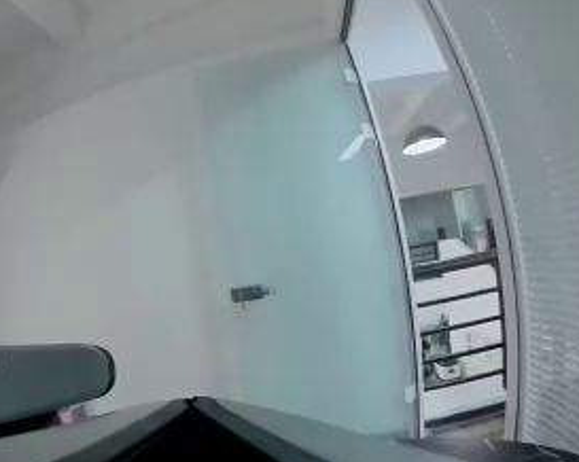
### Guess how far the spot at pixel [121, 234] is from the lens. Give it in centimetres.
173 cm.

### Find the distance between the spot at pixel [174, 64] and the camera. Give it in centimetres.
185 cm.

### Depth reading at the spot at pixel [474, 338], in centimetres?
199 cm.

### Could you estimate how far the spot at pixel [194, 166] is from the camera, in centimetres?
176 cm.

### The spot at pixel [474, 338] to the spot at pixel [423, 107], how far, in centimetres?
162 cm.

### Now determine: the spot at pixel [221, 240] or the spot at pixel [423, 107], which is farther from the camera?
The spot at pixel [423, 107].

